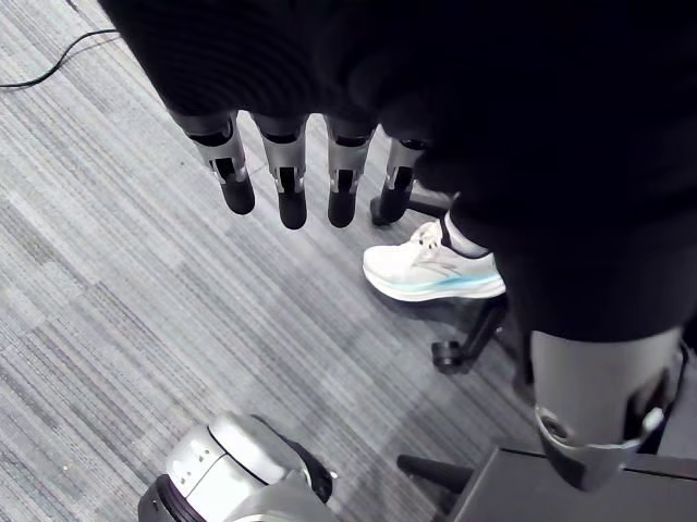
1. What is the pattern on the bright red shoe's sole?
The shoe is white, not red.
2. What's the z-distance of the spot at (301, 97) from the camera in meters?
0.068 metres
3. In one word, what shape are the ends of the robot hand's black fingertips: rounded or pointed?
Rounded
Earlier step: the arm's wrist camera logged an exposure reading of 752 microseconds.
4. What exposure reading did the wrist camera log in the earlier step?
752 microseconds
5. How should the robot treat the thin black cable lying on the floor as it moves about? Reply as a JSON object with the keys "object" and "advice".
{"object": "thin black cable", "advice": "steer around it and avoid snagging or pulling it"}
